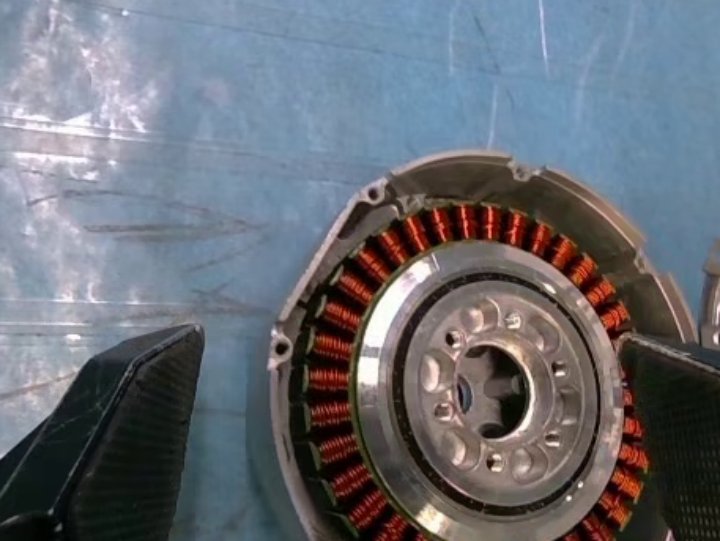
### The motor housing at (x=475, y=399) is less than 7.9cm from camera, true?
Options: Yes | No
No

### The point at (x=374, y=29) is less than 30cm from camera, true?
Options: Yes | No
Yes

### The point at (x=210, y=35) is less than 35cm from camera, true?
Options: Yes | No
Yes

### The point at (x=8, y=186) is less than 20cm from camera, true?
Options: No | Yes
Yes

